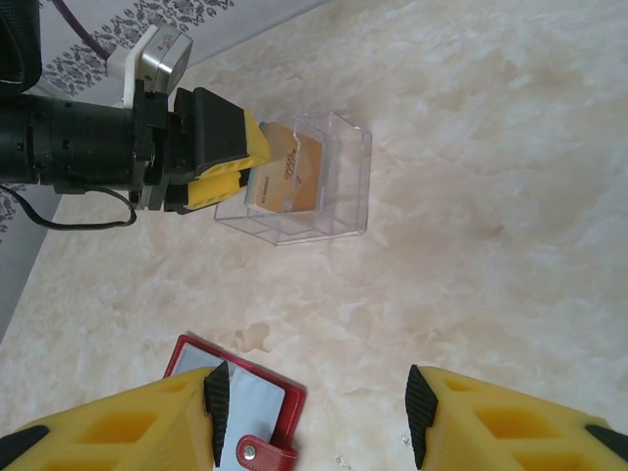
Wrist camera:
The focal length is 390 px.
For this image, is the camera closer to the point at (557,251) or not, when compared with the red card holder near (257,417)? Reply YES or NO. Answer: YES
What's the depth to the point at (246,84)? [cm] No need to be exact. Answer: 51 centimetres
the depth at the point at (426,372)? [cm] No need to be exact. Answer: 8 centimetres
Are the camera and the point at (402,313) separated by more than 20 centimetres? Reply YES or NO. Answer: YES
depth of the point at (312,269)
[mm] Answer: 342 millimetres
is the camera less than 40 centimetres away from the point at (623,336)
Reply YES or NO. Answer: YES
